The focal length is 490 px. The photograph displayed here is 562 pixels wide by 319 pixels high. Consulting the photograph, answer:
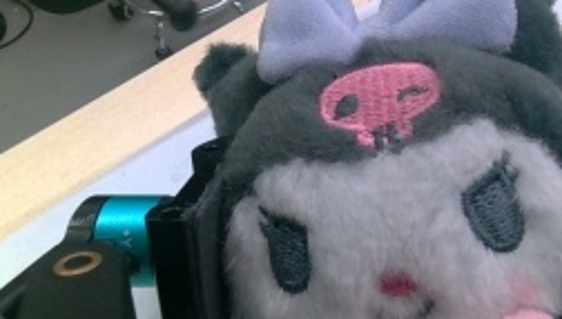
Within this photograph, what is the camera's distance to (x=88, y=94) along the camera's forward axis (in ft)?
3.964

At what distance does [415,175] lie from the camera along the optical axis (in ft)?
0.240

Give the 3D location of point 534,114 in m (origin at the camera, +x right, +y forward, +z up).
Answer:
(0.042, 0.075, 0.007)

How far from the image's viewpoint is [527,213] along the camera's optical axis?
0.073 meters

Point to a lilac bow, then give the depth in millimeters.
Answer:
(451, 3), 86 millimeters

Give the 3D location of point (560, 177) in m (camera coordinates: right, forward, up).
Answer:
(0.046, 0.074, -0.003)

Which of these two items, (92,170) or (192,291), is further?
(92,170)

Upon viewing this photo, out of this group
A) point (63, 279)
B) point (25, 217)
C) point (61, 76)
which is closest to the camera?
point (63, 279)

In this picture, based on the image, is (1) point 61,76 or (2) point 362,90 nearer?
(2) point 362,90

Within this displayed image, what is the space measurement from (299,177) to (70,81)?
50.03 inches

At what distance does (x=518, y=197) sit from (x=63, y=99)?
1.260m

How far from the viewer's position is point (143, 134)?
1.189 ft

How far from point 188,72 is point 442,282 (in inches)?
13.72

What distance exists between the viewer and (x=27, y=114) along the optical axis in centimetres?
118.4

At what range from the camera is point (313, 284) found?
7.6 cm

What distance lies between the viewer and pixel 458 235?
7.1cm

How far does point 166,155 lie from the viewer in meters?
0.334

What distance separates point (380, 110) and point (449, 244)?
2.5 centimetres
